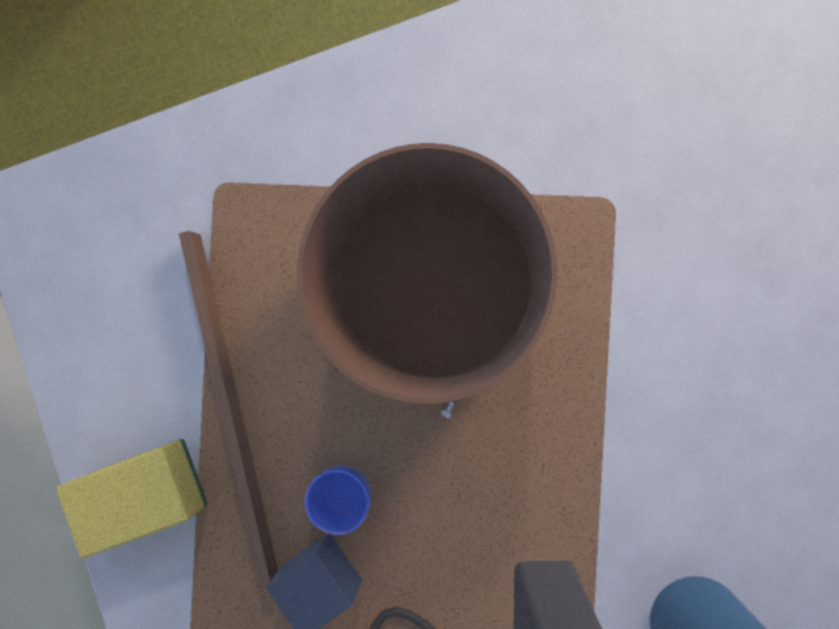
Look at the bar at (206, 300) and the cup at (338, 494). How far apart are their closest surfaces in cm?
4cm
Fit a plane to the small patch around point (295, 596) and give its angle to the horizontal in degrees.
0 degrees
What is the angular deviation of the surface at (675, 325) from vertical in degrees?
90 degrees
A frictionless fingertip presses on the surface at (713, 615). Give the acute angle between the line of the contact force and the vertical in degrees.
90 degrees
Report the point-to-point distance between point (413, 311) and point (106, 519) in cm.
27cm
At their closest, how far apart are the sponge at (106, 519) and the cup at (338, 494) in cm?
9cm
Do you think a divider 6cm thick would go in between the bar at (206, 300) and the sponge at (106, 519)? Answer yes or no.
No
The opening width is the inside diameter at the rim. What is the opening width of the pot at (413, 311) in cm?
15cm
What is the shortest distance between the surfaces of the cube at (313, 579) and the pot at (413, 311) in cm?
13cm
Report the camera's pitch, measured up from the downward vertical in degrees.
4 degrees
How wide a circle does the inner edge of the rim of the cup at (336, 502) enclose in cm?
4cm
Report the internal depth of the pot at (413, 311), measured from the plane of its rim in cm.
11cm
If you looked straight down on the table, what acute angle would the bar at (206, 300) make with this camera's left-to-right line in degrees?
77 degrees
